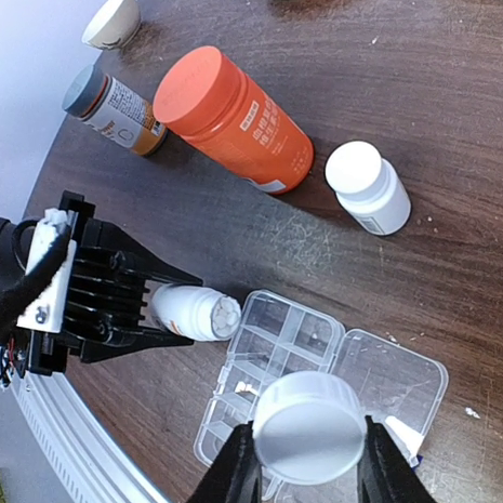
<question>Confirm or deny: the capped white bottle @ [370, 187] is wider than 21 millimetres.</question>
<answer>Yes.</answer>
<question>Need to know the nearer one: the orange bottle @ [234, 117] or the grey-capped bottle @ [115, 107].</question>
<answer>The orange bottle.</answer>
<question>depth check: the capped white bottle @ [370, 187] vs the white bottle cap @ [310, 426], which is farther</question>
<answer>The capped white bottle.</answer>
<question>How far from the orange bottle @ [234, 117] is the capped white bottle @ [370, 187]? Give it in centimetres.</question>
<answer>8.2 centimetres.</answer>
